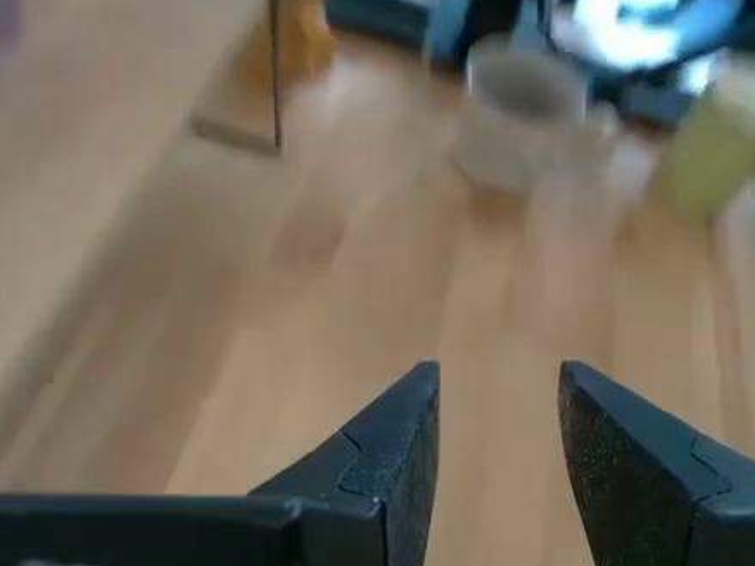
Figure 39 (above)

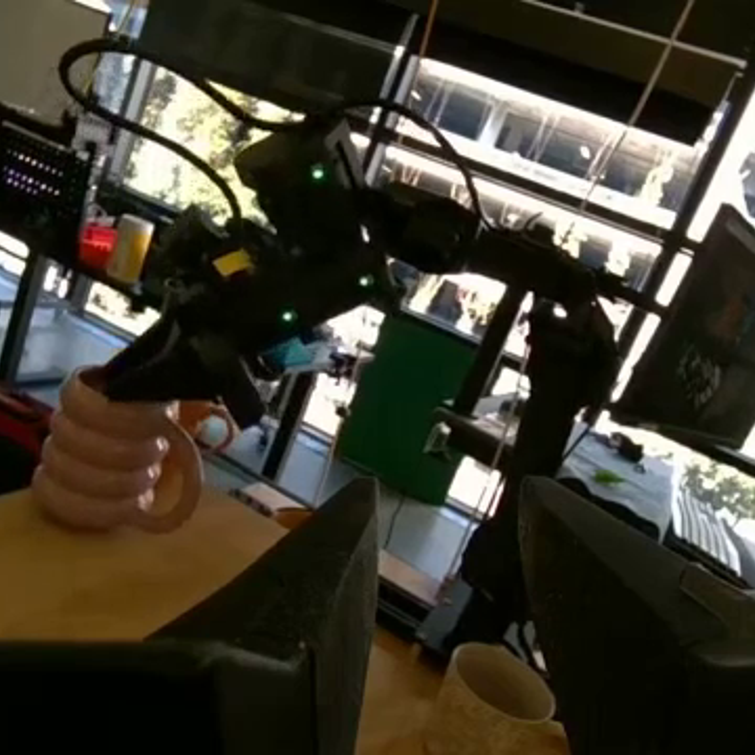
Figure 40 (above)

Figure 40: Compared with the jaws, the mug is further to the left in the image.
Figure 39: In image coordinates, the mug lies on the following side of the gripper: right.
